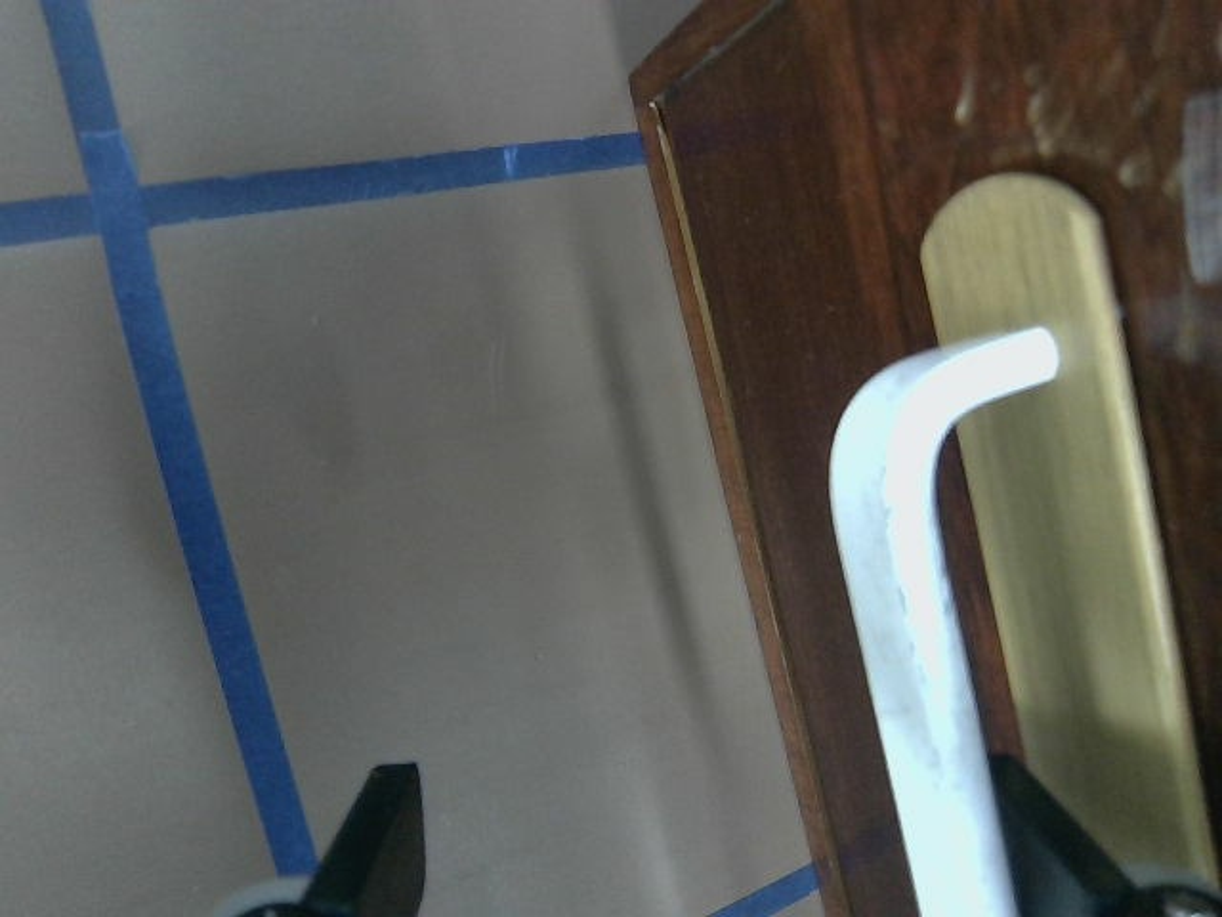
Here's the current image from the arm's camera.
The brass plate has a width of 29 mm.
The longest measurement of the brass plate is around 112 mm.
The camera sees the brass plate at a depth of 140 mm.
